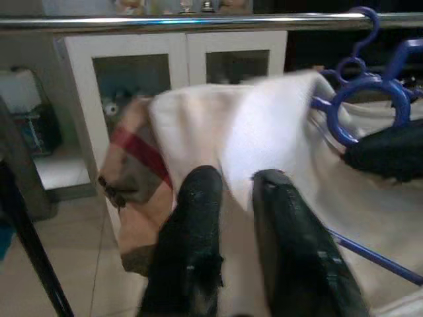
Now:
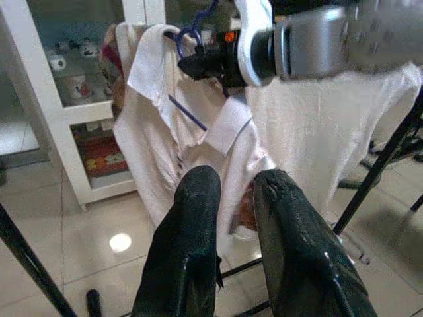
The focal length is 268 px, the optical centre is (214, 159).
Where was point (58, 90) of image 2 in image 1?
[108, 133]
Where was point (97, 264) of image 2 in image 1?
[125, 302]
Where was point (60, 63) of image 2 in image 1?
[112, 109]
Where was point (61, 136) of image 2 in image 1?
hidden
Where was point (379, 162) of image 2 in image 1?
out of view
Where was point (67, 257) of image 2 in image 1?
[98, 292]
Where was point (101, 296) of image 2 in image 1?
out of view
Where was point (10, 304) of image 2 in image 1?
out of view
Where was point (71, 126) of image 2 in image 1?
hidden
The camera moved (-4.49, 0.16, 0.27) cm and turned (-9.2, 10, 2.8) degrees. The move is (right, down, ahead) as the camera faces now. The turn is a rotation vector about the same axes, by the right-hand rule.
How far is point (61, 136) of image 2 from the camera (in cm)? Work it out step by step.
Match in image 1: hidden, so can't triangulate
Depth by eye: about 87.5 cm
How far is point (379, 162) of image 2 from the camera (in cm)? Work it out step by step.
Match in image 1: out of view, so can't triangulate
Depth by eye: about 70.9 cm
